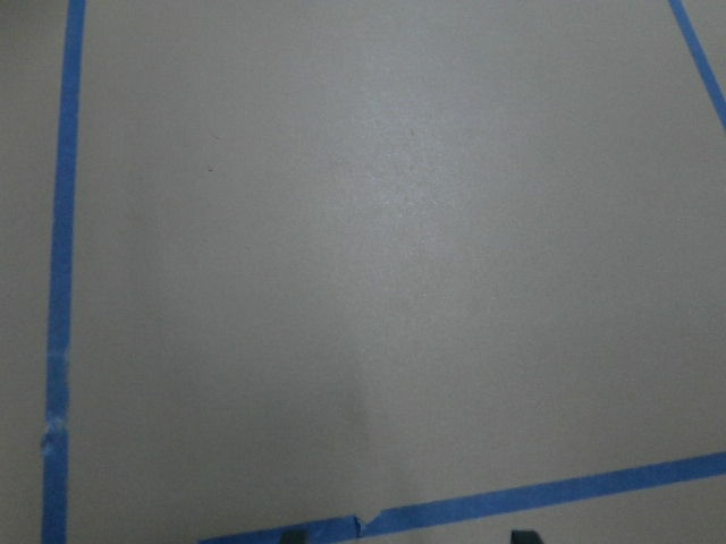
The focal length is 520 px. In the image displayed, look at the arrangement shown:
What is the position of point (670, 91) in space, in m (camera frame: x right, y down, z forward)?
(0.200, -0.117, 0.341)

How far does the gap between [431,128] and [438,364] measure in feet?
0.460

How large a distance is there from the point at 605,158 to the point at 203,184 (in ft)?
0.772

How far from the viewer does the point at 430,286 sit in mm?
275

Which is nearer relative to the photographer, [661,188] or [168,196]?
[168,196]

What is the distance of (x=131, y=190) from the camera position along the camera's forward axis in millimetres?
277

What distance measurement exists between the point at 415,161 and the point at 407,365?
0.118 m

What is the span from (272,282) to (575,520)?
0.599 ft

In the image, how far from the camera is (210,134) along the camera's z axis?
0.964ft

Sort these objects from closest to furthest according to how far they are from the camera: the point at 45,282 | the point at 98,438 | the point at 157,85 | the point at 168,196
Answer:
1. the point at 98,438
2. the point at 45,282
3. the point at 168,196
4. the point at 157,85

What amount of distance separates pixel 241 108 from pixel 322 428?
18.4 centimetres

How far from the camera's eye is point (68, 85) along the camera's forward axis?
29.6 centimetres

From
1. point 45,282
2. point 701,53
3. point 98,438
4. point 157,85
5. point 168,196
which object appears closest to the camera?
point 98,438

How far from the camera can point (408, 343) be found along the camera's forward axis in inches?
10.35

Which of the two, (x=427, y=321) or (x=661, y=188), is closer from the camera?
(x=427, y=321)

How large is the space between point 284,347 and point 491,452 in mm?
111

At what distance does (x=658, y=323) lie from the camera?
11.07 inches

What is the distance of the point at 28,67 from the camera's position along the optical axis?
29.7 centimetres

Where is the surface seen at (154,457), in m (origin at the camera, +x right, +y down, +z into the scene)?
(-0.093, 0.083, 0.232)

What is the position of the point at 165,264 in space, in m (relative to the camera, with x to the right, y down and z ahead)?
(-0.101, -0.003, 0.265)

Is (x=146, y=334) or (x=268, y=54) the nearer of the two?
(x=146, y=334)

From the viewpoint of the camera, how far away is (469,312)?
272 mm

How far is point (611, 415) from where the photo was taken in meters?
0.261
